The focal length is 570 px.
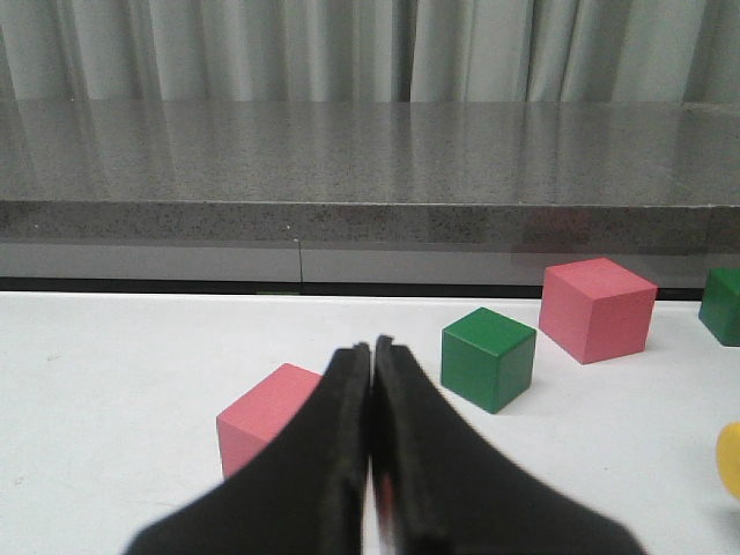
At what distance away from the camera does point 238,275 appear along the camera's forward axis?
1.881 ft

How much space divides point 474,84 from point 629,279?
70.3cm

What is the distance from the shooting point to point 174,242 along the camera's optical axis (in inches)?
21.63

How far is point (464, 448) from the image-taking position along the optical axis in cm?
7.8

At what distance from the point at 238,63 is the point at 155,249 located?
621mm

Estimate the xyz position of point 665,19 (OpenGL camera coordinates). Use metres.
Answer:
(0.526, 0.416, -1.022)

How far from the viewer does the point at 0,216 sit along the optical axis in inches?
21.44

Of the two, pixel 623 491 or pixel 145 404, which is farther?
pixel 145 404

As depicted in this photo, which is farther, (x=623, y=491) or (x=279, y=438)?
(x=623, y=491)

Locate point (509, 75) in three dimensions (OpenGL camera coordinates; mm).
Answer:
(254, 324, -1047)

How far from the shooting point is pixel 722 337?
1.532 feet

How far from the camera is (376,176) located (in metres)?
0.60

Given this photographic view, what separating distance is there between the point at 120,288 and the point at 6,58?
2.631ft

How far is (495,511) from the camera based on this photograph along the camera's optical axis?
63mm

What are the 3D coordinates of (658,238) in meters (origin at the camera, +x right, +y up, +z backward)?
(0.259, 0.012, -0.514)

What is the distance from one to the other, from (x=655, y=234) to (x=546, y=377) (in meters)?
0.18

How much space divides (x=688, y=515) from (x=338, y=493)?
1.072 feet

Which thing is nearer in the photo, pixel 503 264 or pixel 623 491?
pixel 623 491

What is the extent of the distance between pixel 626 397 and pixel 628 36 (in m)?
0.88

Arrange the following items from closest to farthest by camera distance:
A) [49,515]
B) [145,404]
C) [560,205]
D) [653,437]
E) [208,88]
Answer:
[49,515], [653,437], [145,404], [560,205], [208,88]

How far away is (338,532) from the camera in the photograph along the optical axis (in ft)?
0.20

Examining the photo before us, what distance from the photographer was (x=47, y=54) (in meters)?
1.12

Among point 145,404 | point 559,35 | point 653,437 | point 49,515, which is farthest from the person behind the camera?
point 559,35
